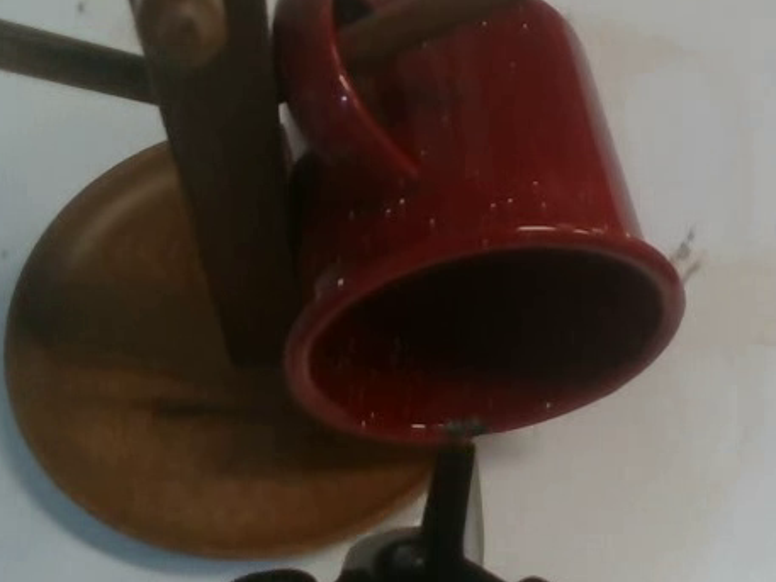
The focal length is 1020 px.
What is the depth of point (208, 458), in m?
0.305
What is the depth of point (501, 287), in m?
0.311
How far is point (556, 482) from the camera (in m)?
0.332
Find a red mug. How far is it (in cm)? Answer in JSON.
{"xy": [488, 291], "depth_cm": 31.1}
